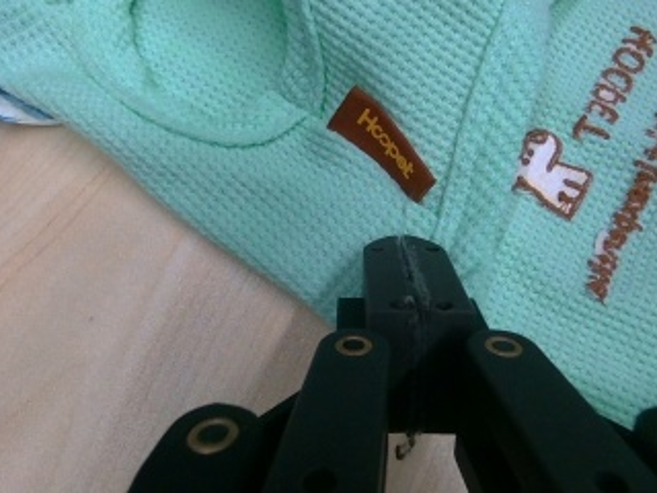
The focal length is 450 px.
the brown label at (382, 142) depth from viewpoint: 0.098 meters
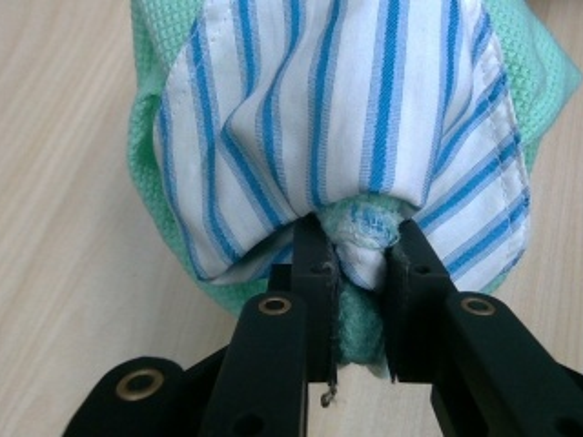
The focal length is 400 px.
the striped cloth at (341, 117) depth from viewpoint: 0.079 meters
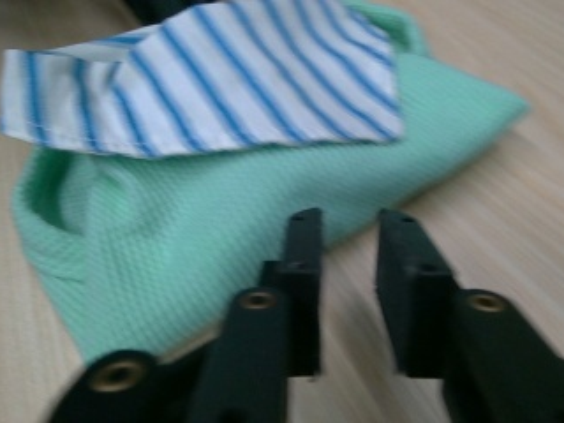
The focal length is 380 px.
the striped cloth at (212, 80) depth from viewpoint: 0.140 meters
